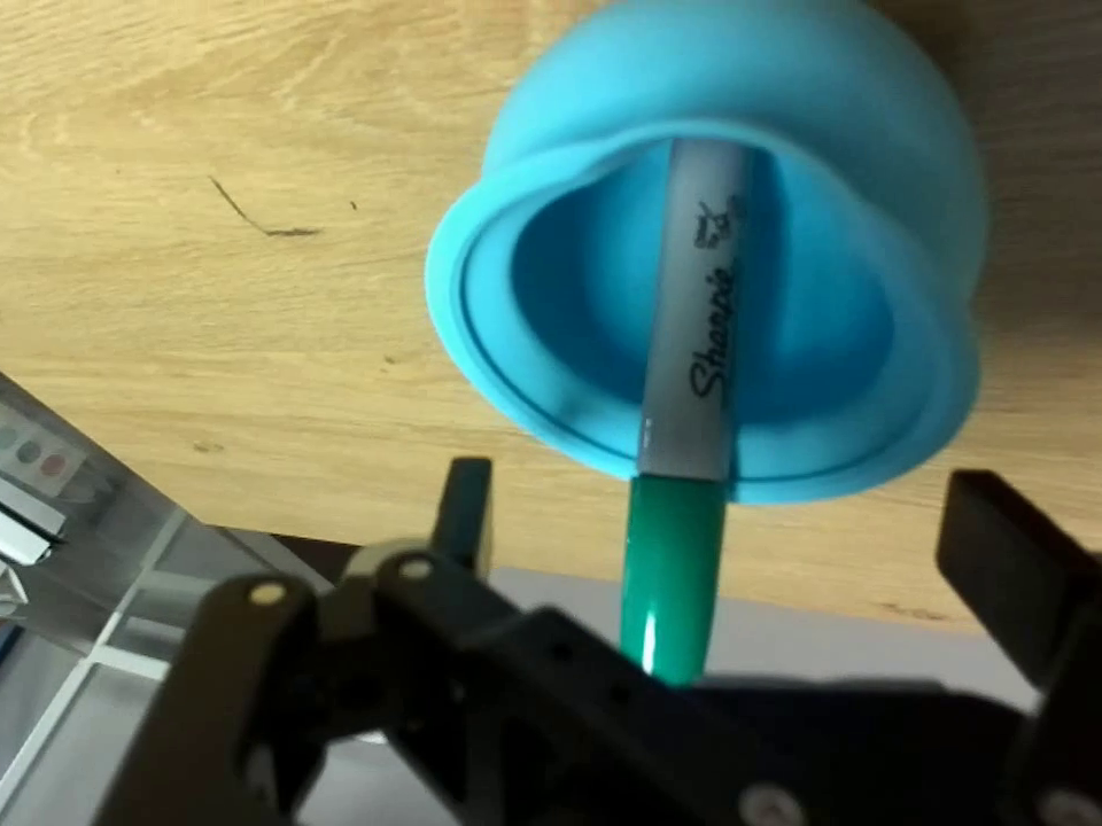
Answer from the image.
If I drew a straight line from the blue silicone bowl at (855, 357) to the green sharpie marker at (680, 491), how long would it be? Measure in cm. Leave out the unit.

4.2

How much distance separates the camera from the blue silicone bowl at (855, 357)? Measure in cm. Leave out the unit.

16.0

